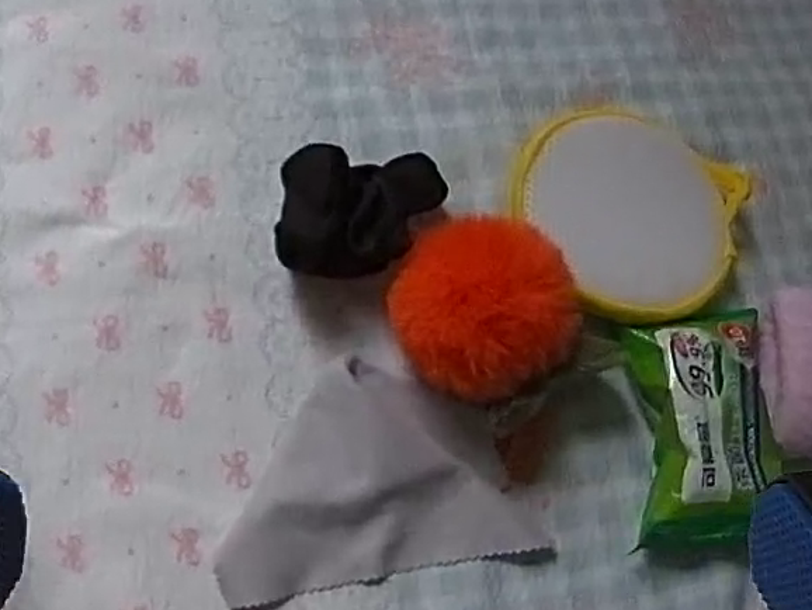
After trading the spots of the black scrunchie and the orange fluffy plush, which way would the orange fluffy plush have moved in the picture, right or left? left
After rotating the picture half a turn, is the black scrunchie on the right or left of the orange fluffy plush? right
